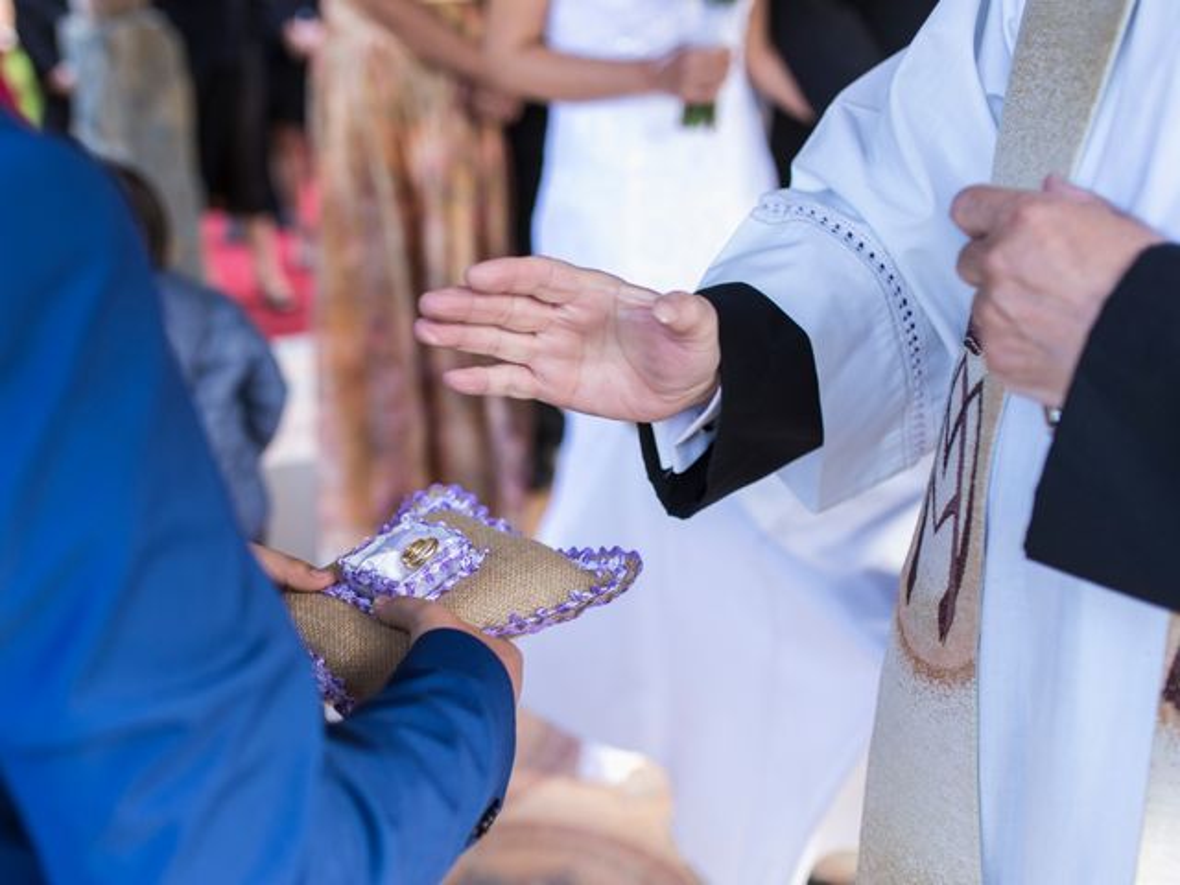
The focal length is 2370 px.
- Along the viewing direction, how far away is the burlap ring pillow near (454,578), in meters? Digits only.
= 1.369
